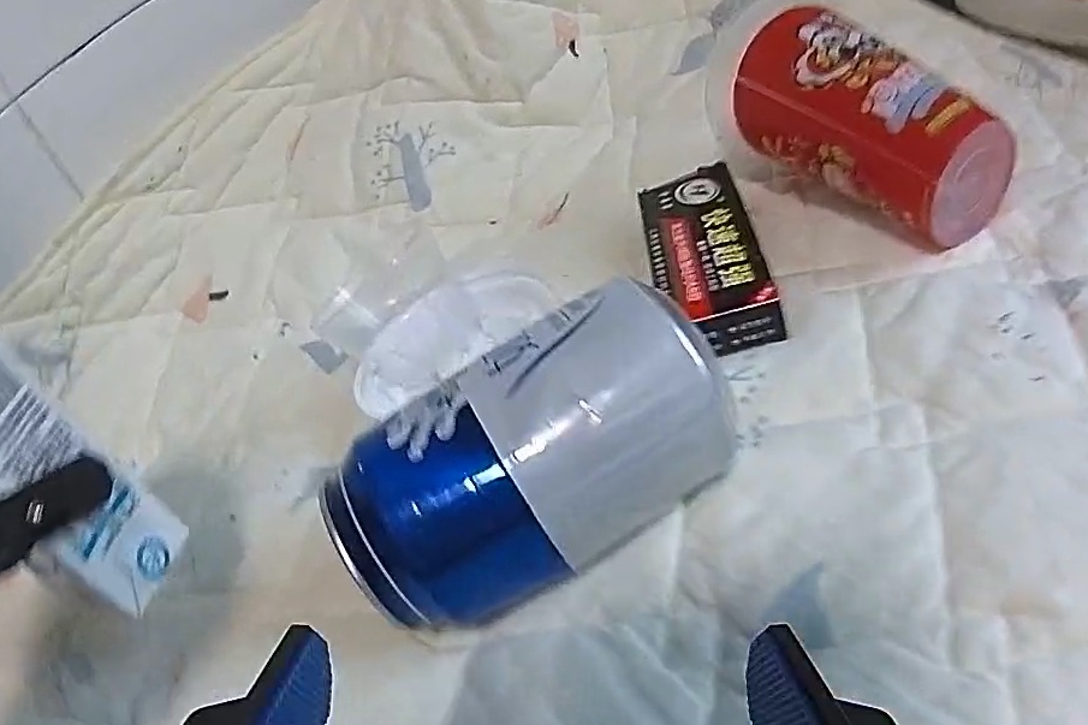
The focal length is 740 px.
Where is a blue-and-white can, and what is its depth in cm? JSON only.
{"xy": [565, 440], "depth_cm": 19.1}
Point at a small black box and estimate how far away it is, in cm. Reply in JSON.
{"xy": [705, 256], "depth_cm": 27.2}
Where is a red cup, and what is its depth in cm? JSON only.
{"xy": [806, 88], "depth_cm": 25.1}
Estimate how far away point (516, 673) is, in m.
0.209
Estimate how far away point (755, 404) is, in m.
0.240
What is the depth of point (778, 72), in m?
0.259
